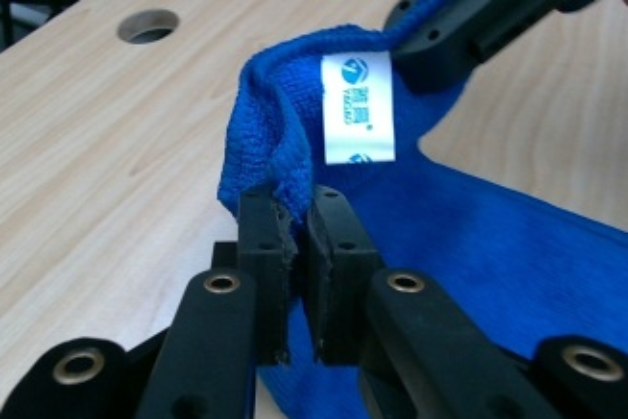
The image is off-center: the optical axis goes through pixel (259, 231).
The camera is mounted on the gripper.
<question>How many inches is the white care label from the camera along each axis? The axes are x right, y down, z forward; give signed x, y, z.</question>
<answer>(1.2, -1.9, 5.0)</answer>
